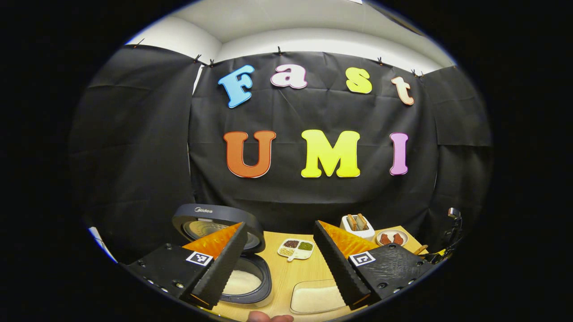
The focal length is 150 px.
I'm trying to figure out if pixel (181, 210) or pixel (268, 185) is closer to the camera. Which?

Looking at pixel (181, 210) and pixel (268, 185), what sits nearer the lens is pixel (181, 210).

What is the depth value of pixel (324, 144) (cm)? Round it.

The camera is separated from pixel (324, 144) by 76cm.

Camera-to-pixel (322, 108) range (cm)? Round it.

Pixel (322, 108) sits 75cm from the camera.

